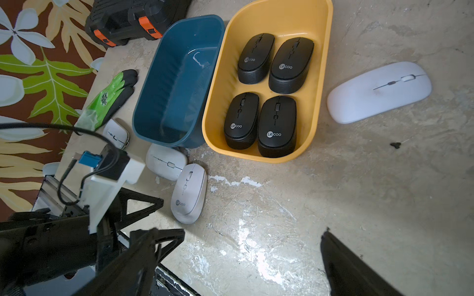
Measured from the fingertips in the gripper frame, the matte white mouse at column 394, row 85 lies 197 mm to the right, 60 mm up and 157 mm forward.
The camera sees the matte black oval mouse at column 277, row 122 at a depth of 247 mm.
The camera is separated from the yellow tray at column 287, row 19 by 283 mm.
Relative to the jaws, the side-to-side position of the matte black oval mouse at column 277, row 122 is 60 mm to the right.
Centering the tool tip on the yellow tray at column 287, row 19 calls for a sideways translation of 85 mm to the right.
